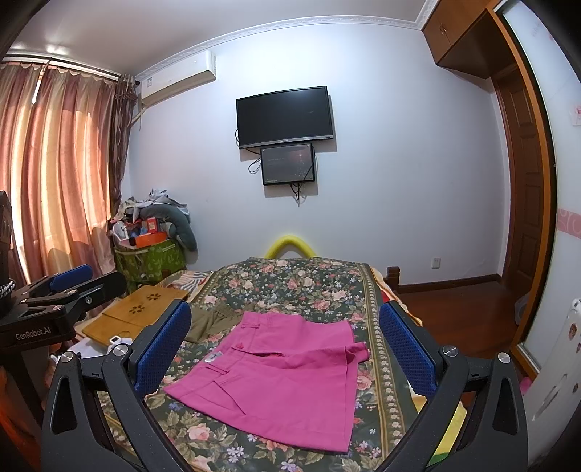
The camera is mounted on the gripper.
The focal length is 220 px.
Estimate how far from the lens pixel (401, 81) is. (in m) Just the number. 1.30
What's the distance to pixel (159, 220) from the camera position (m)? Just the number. 1.71
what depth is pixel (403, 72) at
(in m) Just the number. 1.27
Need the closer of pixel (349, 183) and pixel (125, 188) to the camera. pixel (349, 183)
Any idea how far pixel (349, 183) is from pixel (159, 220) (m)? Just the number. 1.59
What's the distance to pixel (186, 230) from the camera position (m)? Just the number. 1.84
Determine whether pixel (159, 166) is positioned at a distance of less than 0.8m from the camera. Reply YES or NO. NO
